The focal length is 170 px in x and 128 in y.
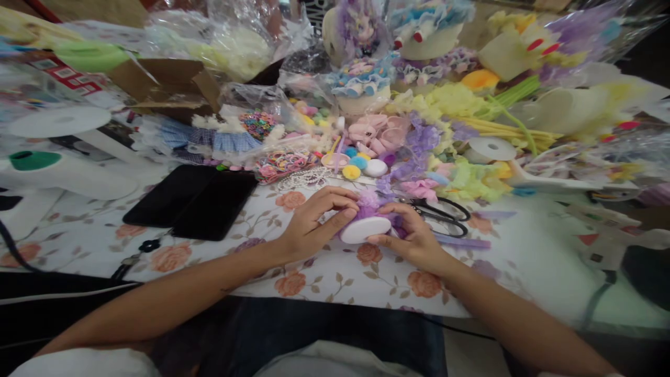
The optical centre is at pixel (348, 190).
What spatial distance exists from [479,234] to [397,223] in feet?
0.64

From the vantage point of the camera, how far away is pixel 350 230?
0.638 feet

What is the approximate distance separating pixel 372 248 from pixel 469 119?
420 mm

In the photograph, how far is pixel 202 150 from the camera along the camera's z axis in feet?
1.00

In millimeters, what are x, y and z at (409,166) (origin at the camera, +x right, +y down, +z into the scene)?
(122, -63, 330)

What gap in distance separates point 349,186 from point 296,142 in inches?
5.83

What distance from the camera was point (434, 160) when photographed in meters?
0.32

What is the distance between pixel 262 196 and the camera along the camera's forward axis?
0.30m

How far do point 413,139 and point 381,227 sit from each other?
0.735 ft

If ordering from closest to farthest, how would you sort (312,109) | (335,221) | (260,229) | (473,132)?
(335,221), (260,229), (473,132), (312,109)

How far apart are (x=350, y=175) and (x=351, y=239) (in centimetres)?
16.5

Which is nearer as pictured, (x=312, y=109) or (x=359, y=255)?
(x=359, y=255)

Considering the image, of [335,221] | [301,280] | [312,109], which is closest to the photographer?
[335,221]

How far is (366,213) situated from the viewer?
0.611 feet

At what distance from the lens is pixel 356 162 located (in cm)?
32.9

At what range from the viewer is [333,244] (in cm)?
25.5

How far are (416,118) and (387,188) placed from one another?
0.614 ft

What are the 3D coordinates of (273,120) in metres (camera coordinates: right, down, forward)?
(-0.151, -0.184, 0.330)

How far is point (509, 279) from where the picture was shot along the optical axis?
0.845ft

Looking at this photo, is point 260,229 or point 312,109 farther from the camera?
point 312,109

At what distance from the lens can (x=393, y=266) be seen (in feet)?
0.80

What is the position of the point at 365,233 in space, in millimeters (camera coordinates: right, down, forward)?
(20, 71, 206)

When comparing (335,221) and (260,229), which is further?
(260,229)
